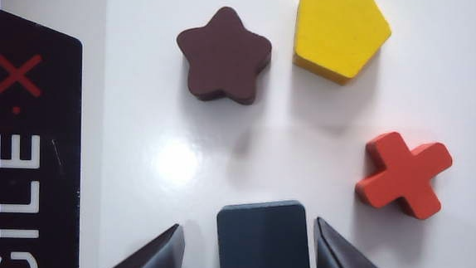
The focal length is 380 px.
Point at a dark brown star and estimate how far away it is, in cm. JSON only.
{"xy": [225, 54], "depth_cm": 14.0}
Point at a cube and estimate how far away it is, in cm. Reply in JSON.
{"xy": [264, 248], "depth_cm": 13.4}
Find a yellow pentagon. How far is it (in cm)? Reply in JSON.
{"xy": [340, 28], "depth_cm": 14.1}
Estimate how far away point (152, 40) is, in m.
0.151
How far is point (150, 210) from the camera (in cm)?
15.0
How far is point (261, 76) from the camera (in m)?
0.152
